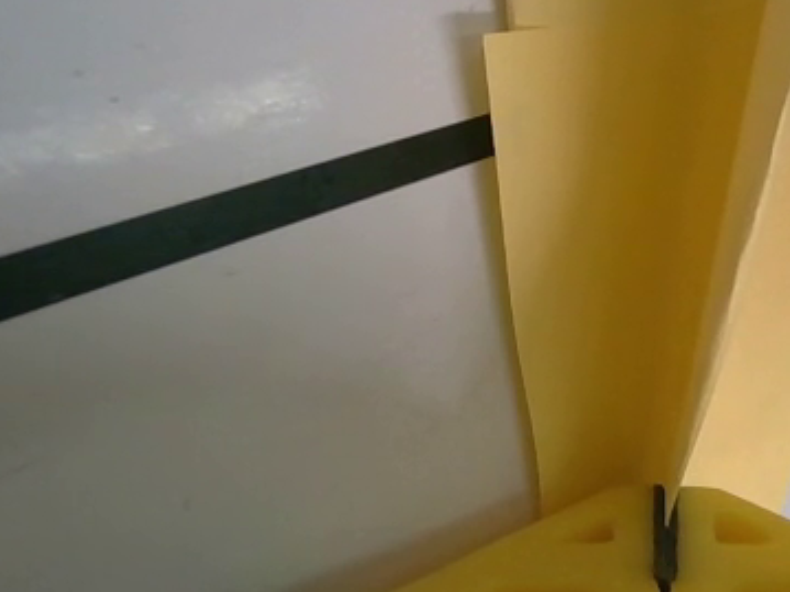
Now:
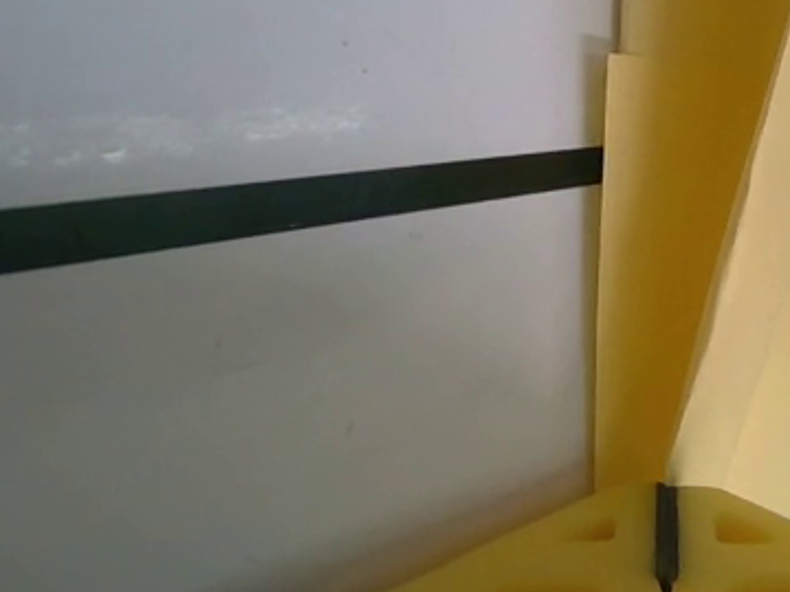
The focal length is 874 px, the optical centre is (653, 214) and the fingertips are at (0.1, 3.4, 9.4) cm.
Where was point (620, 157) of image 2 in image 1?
[519, 141]
